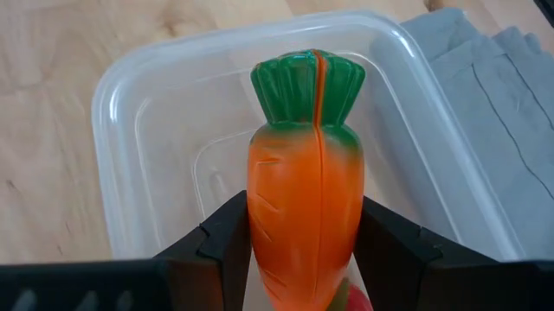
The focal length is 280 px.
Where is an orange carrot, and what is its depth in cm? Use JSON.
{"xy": [305, 207], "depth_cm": 7.7}
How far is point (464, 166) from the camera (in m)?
0.152
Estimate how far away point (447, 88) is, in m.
0.153
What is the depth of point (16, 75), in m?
0.137
